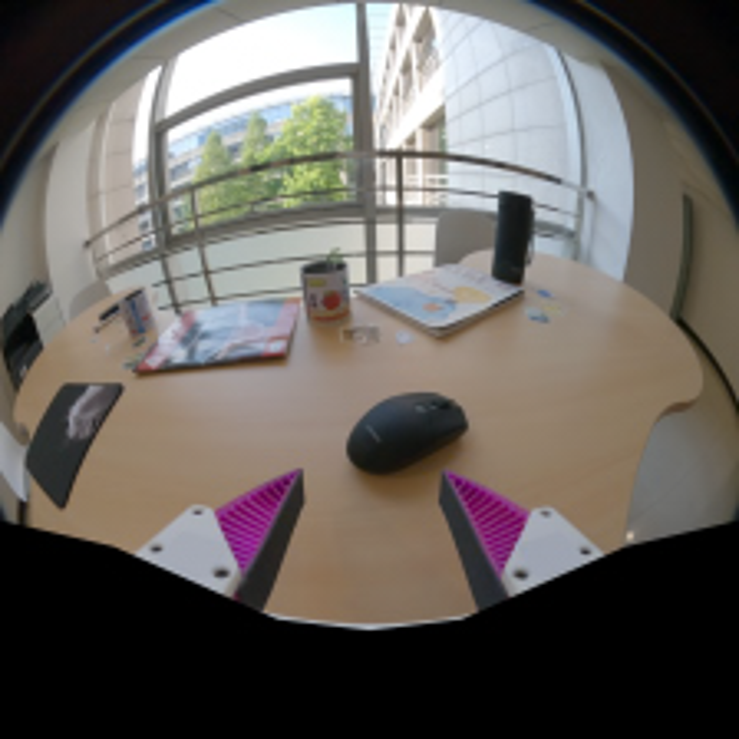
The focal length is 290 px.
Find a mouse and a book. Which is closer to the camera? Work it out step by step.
Mouse: pixel (394, 433), depth: about 22.2 cm
Book: pixel (249, 328), depth: about 43.2 cm
Depths: 22.2 < 43.2
Closer: mouse
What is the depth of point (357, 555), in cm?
17.2
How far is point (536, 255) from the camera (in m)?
0.81
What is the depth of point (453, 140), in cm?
142.5
